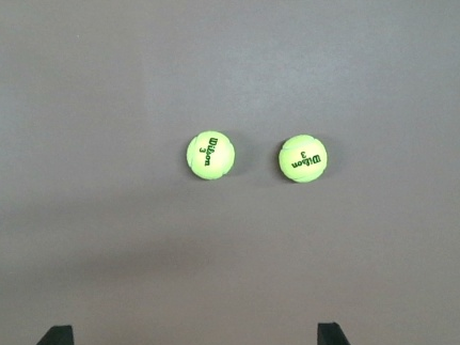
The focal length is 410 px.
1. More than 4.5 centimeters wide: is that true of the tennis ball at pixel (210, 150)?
yes
